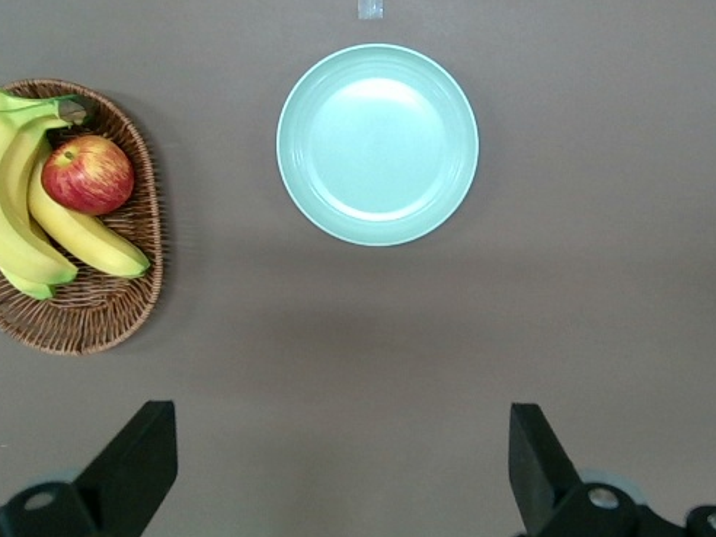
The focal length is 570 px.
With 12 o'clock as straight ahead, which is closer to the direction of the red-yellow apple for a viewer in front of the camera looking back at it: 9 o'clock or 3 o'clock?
3 o'clock.
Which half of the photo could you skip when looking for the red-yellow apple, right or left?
Right.
